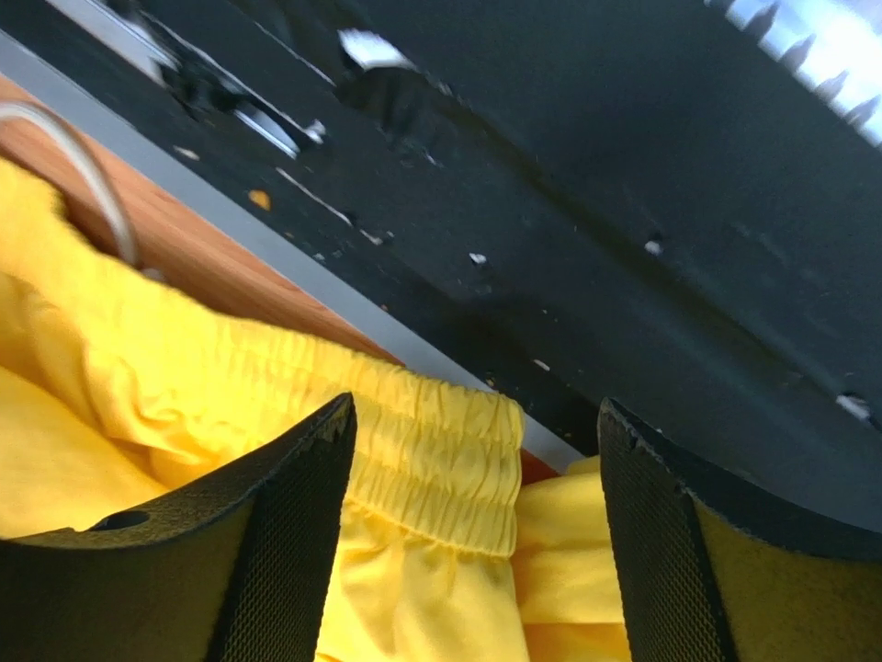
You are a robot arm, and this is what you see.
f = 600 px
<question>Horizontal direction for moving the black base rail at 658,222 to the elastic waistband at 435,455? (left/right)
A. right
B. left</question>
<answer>B. left</answer>
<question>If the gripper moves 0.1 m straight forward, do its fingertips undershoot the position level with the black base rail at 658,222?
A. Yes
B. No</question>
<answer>B. No</answer>
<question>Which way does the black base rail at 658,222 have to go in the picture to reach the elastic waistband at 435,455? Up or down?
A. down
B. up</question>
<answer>A. down</answer>
